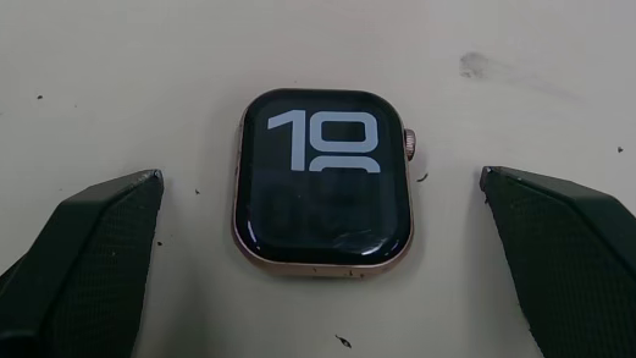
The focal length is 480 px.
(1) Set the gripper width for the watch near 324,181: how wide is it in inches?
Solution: 1.4
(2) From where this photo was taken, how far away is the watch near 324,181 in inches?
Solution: 3.7
